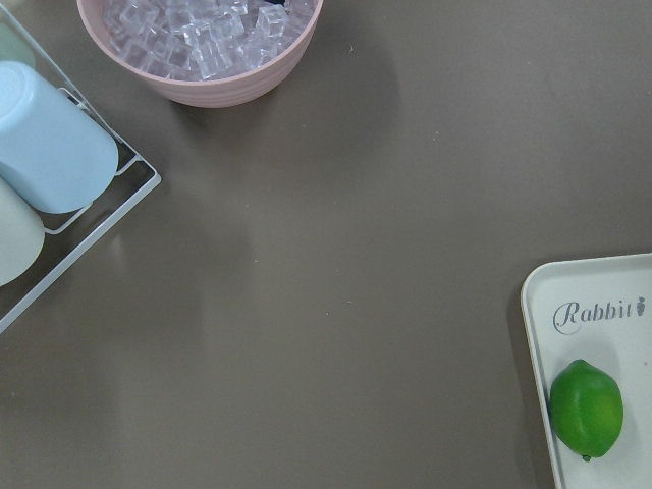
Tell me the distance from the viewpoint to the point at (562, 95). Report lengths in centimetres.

It's about 47 centimetres away.

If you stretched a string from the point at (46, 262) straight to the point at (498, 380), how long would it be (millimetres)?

About 402 millimetres.

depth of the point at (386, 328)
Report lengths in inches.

About 16 inches.

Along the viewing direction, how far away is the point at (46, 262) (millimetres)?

Its depth is about 412 millimetres.

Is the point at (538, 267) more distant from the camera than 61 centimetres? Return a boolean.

false

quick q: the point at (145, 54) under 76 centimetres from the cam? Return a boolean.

true

